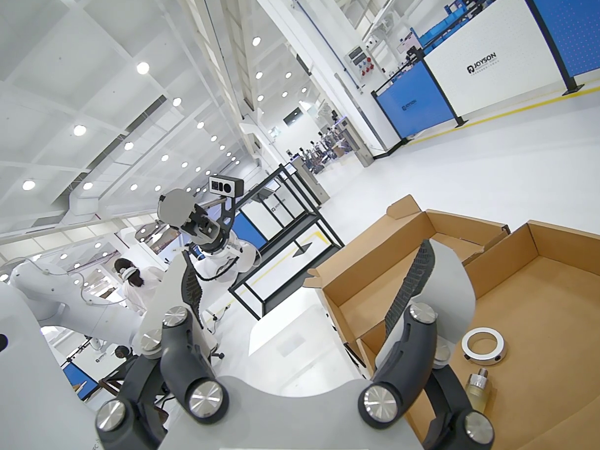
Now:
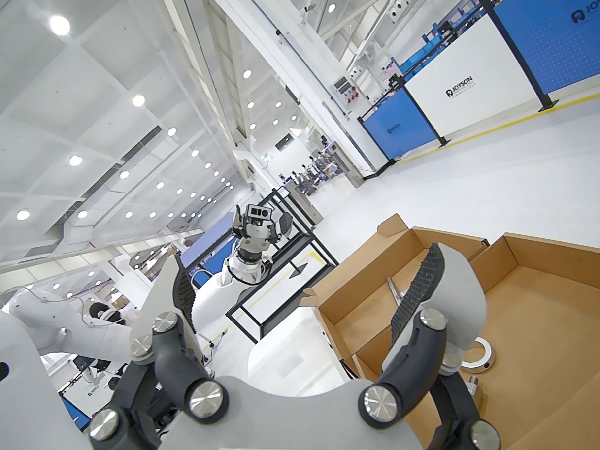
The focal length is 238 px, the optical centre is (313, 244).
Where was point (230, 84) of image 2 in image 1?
[238, 52]
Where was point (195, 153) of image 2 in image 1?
[201, 125]
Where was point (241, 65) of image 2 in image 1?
[250, 31]
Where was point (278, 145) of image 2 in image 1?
[286, 120]
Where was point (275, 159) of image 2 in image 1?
[283, 134]
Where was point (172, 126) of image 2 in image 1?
[177, 96]
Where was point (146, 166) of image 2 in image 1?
[151, 138]
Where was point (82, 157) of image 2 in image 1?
[86, 127]
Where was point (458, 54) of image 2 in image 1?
[483, 28]
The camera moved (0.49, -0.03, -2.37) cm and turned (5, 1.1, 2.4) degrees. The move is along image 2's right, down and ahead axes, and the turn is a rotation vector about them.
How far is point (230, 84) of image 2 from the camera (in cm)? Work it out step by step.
In image 1: (238, 52)
Lens distortion: too large to triangulate
Estimated depth ≈ 451.0 cm
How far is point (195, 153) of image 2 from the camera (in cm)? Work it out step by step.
In image 1: (201, 125)
Lens distortion: small
Without the rotation = (201, 125) rotated by (-5, -1.1, -2.4) degrees = (195, 154)
Disparity in y = 154 − 153 = 1 px, too small to triangulate
Estimated depth ≈ 576.4 cm
